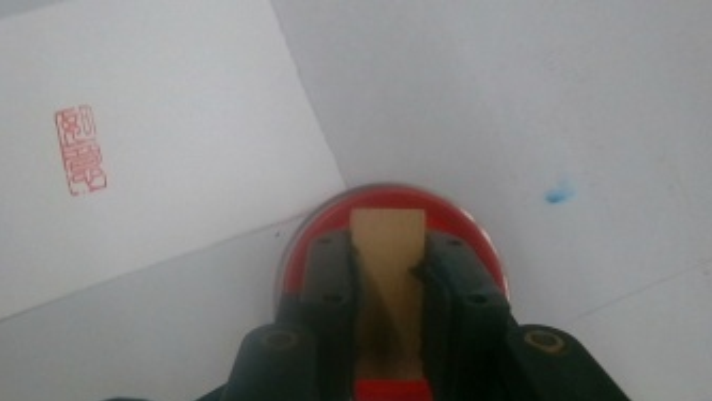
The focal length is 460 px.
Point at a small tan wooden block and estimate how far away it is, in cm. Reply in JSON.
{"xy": [386, 229], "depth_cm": 10.2}
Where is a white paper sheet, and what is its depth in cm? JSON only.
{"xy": [150, 84], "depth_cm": 16.7}
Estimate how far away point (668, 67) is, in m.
0.193
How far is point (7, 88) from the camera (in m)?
0.162
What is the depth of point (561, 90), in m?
0.185
